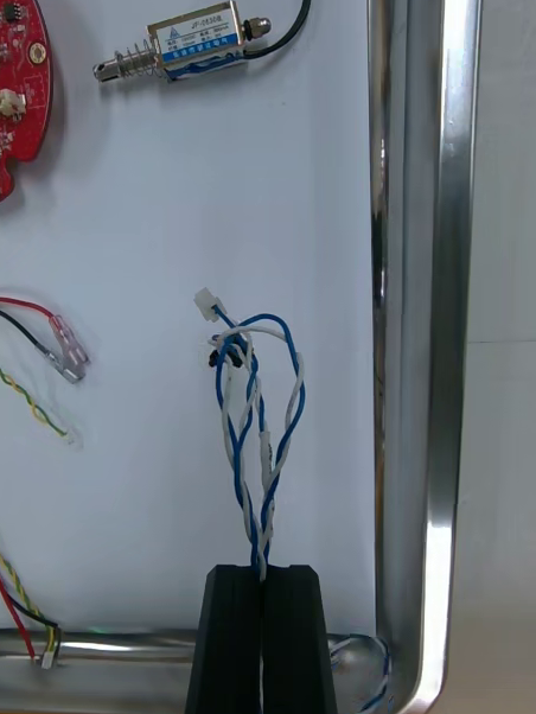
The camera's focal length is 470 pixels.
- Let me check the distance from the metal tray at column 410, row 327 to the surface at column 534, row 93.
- 9.3 cm
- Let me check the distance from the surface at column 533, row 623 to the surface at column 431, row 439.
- 12.0 cm
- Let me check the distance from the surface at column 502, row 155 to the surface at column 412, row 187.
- 4.3 cm
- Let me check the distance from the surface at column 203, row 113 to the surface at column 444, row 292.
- 10.5 cm
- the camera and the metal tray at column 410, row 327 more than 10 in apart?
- no
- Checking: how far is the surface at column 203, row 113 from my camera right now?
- 16.6 cm
